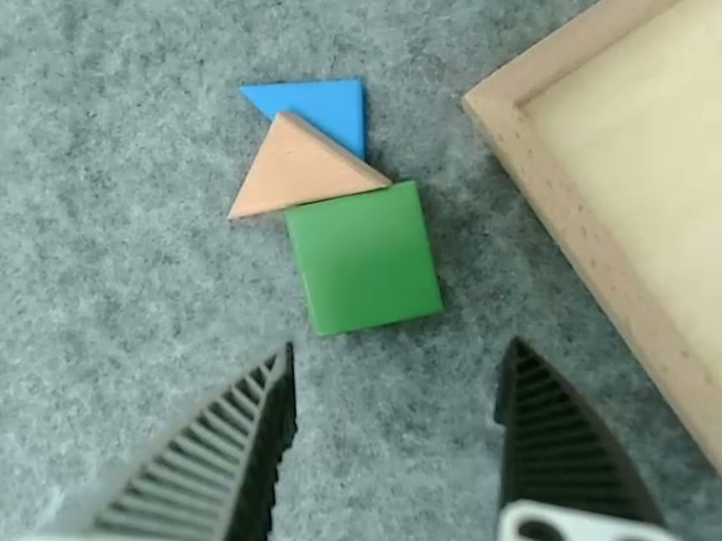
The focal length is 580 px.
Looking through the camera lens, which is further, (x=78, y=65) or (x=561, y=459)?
(x=78, y=65)

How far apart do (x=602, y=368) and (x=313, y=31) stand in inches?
4.41

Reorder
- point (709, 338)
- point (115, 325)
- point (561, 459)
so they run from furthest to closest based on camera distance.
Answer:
point (115, 325), point (709, 338), point (561, 459)

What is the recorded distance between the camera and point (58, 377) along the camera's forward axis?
0.159 m

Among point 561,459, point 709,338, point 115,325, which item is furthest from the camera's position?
point 115,325

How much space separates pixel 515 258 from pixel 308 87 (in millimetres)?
67

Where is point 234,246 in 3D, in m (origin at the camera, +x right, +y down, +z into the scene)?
(-0.034, -0.006, 0.153)

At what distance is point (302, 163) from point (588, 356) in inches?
3.27

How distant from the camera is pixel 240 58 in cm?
15.4

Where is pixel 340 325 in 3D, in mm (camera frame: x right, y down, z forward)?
(-5, 13, 138)

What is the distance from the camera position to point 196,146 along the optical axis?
155 millimetres

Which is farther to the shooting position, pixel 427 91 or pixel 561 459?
pixel 427 91

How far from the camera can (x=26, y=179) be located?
0.532 feet

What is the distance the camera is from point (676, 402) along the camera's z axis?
0.435ft

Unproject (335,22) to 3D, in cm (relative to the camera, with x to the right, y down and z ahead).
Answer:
(-0.7, -6.4, 15.1)

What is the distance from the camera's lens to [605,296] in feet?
0.438

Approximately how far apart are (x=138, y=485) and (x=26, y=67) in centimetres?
13.5

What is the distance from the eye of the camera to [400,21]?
14.8cm

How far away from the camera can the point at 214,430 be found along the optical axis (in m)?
0.094

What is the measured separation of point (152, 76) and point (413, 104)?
0.072 meters

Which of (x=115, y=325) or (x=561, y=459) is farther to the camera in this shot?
(x=115, y=325)

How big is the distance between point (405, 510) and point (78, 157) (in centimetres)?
12.9

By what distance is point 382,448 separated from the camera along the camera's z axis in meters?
0.146
